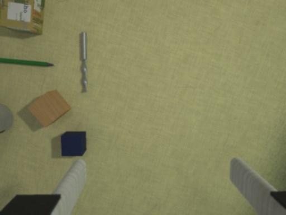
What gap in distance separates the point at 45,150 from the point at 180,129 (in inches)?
9.46

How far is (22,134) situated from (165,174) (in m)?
0.262

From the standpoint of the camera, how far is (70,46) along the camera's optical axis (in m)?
0.400

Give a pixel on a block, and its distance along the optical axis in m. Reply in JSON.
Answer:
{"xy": [49, 107], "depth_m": 0.374}

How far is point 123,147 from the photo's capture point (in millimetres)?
426

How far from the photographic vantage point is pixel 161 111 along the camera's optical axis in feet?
1.370

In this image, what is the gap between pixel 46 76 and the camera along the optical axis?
0.407 m

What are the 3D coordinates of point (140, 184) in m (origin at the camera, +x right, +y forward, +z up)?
(-0.005, 0.437, -0.139)

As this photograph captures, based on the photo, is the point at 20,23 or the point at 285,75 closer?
the point at 20,23

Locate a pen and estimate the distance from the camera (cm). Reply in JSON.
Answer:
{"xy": [25, 62], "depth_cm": 39.6}

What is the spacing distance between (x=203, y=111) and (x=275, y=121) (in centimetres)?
12.9

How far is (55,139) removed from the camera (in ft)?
1.389

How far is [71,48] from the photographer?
1.314ft

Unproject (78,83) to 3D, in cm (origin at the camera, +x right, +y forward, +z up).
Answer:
(-11.0, 40.9, 4.0)

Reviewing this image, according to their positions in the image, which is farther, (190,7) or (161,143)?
(161,143)

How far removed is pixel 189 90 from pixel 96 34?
0.593 ft

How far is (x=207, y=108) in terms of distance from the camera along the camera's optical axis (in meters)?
0.417

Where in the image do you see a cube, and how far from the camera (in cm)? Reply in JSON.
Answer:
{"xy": [73, 143], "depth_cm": 39.0}

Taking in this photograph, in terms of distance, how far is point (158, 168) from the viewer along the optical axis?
17.03 inches

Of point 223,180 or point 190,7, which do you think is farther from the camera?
point 223,180
